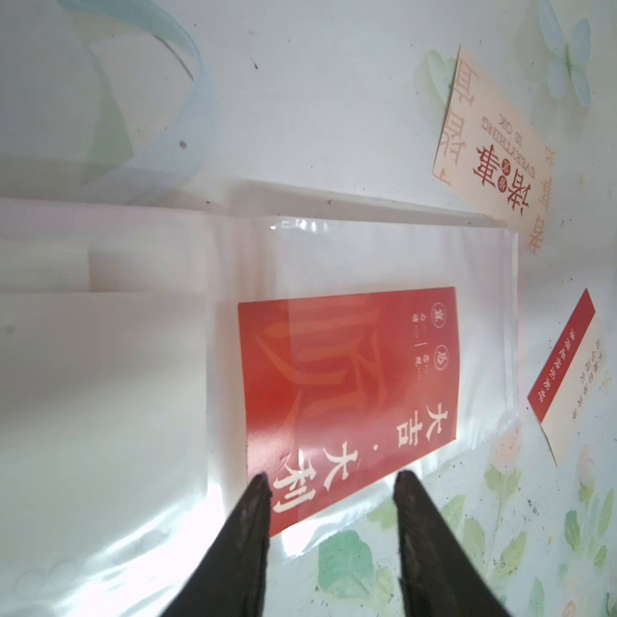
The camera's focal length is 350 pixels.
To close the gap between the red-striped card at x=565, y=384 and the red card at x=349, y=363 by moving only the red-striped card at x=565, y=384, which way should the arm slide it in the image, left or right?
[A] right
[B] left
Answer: B
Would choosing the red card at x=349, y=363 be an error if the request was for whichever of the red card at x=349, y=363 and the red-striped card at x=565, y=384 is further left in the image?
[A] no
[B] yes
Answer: A
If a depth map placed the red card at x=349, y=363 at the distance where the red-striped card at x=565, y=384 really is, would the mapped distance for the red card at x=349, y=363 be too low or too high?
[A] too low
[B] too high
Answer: B
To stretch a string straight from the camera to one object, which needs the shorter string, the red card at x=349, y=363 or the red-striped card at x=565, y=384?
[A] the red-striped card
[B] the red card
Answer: B
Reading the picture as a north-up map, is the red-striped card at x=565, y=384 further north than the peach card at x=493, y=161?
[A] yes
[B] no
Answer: B
